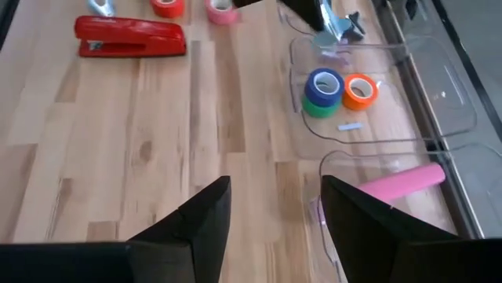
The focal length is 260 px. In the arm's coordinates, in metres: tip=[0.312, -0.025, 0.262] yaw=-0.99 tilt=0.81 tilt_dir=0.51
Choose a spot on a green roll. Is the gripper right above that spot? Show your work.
Green roll: at (318, 112)
Where the gripper would land: (247, 241)
Error right in the image ≈ 0.116 m
Error up in the image ≈ 0.204 m
Image right, in the arm's axes = (cos(yaw), sin(yaw)) = (cos(-0.99), sin(-0.99)) = (0.549, -0.836)
Image up, in the arm's axes = (-sin(yaw), cos(yaw)) = (0.836, 0.549)
Move = error right × image right + error up × image up = 0.116 × (0.549, -0.836) + 0.204 × (0.836, 0.549) = (0.234, 0.015) m
Target = tip + move = (0.312, -0.025) + (0.234, 0.015) = (0.546, -0.010) m
Distance to move = √(0.234² + 0.015²) = 0.234 m
Lined up (within 0.02 m)? 0.234 ≥ 0.02, so no
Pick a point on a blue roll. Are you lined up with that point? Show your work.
Blue roll: at (325, 86)
Where the gripper would land: (247, 241)
Error right in the image ≈ 0.121 m
Error up in the image ≈ 0.236 m
Image right, in the arm's axes = (cos(yaw), sin(yaw)) = (cos(-0.99), sin(-0.99)) = (0.549, -0.836)
Image up, in the arm's axes = (-sin(yaw), cos(yaw)) = (0.836, 0.549)
Move = error right × image right + error up × image up = 0.121 × (0.549, -0.836) + 0.236 × (0.836, 0.549) = (0.264, 0.028) m
Target = tip + move = (0.312, -0.025) + (0.264, 0.028) = (0.576, 0.003) m
Distance to move = √(0.264² + 0.028²) = 0.265 m
Lined up (within 0.02 m)? 0.265 ≥ 0.02, so no
